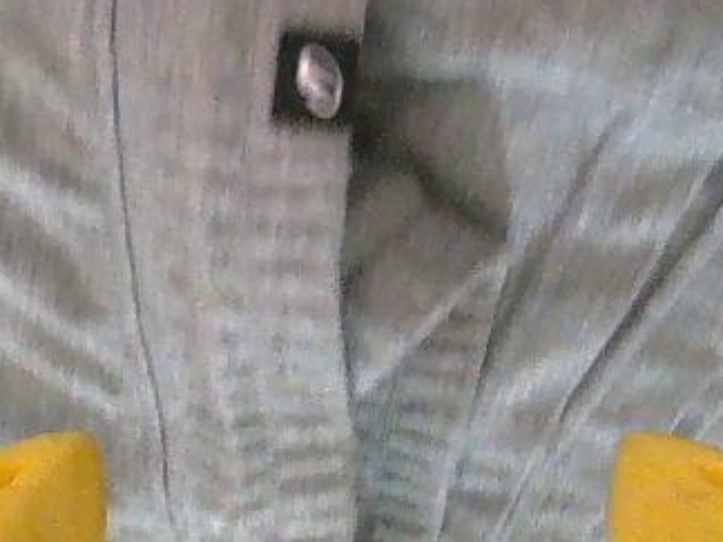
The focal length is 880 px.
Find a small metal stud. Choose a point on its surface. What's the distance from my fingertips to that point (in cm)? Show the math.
Where the fingertips would meet: at (358, 474), depth ≈ 9.3 cm
Small metal stud: at (320, 79), depth ≈ 14.7 cm
Forward = object depth − fingertip depth = 14.7 − 9.3 = 5.4 cm
Right of the fingertips ≈ -0.6 cm
Down from the fingertips ≈ -4.6 cm
Total distance = √(forward² + right² + down²) = √(5.4² + (-0.6)² + (-4.6)²) = 7.1 cm
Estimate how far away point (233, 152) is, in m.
0.151
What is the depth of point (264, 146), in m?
0.150
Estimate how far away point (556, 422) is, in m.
0.207
